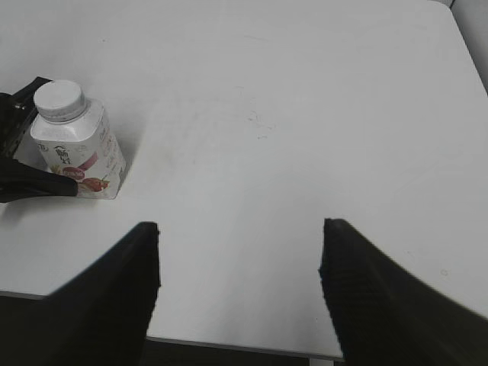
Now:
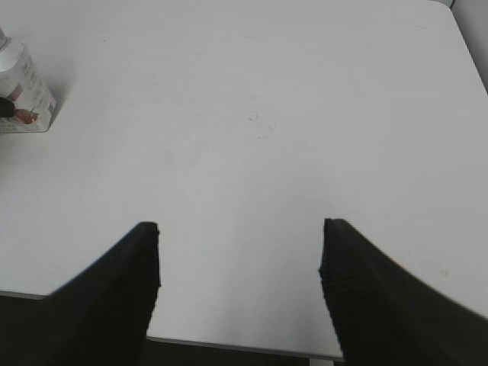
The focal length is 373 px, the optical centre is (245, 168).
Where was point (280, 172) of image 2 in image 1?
[280, 173]
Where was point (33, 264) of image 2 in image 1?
[34, 264]
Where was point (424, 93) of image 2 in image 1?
[424, 93]
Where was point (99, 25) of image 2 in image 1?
[100, 26]
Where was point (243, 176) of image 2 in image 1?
[243, 177]
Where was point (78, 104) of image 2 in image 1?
hidden
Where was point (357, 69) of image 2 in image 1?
[357, 69]
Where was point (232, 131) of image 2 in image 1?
[233, 132]
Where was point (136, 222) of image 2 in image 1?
[137, 222]
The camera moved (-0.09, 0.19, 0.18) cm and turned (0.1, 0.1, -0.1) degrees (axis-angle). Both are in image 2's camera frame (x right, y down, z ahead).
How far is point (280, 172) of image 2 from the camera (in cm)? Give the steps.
Same point in image 1: (280, 173)
Lens distortion: small
Without the rotation = (280, 173) rotated by (-0.1, -0.1, 0.1) degrees = (279, 174)
Shift in y = 174 - 172 = 2 px, too small to triangulate
Depth ≈ 42.1 cm
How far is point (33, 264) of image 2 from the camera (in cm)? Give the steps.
Same point in image 1: (34, 264)
Lens distortion: small
Without the rotation = (34, 264) rotated by (-0.1, -0.1, 0.1) degrees = (33, 264)
Shift in x = 33 - 33 = 0 px, too small to triangulate
Depth ≈ 35.3 cm
